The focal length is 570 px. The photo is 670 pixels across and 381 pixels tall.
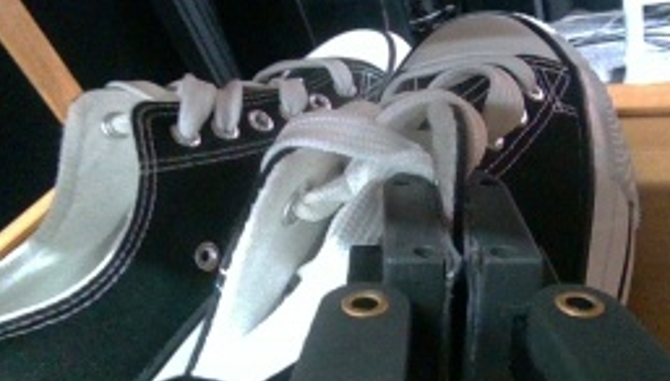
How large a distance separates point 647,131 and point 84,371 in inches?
8.29

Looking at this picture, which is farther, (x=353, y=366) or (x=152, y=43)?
(x=152, y=43)

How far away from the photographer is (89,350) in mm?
155

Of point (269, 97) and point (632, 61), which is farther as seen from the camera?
point (632, 61)

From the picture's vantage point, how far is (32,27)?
0.342 m

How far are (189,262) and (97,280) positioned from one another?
2.7 cm

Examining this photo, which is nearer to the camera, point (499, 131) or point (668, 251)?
point (499, 131)

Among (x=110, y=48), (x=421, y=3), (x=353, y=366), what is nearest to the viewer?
(x=353, y=366)

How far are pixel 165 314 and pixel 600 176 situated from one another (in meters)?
0.128

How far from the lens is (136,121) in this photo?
0.184 m

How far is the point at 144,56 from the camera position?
1542mm

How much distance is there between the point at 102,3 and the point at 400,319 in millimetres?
1564

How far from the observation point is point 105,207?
0.195 m

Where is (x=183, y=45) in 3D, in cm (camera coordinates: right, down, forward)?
(-38.4, -37.2, 149.0)

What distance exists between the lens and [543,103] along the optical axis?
0.157 meters

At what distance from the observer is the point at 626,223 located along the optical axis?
0.142 metres

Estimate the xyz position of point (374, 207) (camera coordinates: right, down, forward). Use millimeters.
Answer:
(8, 3, 112)

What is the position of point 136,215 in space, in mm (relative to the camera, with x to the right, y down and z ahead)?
(-58, 7, 171)

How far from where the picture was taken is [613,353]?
6.1 centimetres

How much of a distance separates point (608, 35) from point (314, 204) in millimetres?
1852

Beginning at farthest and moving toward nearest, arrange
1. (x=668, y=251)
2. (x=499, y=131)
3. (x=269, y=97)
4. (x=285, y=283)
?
(x=269, y=97) > (x=668, y=251) > (x=499, y=131) > (x=285, y=283)

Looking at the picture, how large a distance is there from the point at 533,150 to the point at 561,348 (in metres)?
0.091

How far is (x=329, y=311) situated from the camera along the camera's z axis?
72 mm
